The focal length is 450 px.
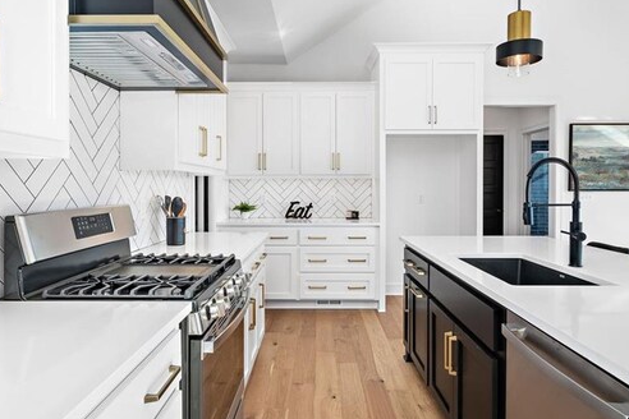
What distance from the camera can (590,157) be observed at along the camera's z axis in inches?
210

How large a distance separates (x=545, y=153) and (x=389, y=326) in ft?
13.4

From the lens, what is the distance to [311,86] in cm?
480

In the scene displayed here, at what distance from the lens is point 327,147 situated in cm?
485

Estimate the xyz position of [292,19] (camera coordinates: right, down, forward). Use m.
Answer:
(-0.20, -1.72, 3.96)

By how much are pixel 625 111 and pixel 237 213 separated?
4.82 metres

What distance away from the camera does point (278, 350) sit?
11.5 ft

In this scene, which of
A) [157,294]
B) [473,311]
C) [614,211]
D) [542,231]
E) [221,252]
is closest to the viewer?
[157,294]

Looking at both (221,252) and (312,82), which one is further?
(312,82)

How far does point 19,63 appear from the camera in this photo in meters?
1.03

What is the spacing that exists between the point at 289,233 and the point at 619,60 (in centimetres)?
447

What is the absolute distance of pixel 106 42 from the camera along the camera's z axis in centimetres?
159

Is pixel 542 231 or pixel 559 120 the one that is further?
pixel 542 231

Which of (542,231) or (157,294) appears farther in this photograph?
(542,231)

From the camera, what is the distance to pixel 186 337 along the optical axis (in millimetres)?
1383

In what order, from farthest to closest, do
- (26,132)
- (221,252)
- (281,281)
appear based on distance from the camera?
(281,281) → (221,252) → (26,132)

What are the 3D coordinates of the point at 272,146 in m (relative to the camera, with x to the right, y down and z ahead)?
(-0.46, -0.70, 4.86)

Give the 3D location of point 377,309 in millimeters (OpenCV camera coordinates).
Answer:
(646, 1021, 4599)

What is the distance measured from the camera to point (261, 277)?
3270mm

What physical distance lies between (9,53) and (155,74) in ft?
3.66

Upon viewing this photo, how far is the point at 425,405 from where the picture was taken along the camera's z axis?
2.63 m

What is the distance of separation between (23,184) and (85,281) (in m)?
0.41

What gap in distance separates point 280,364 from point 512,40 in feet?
8.45
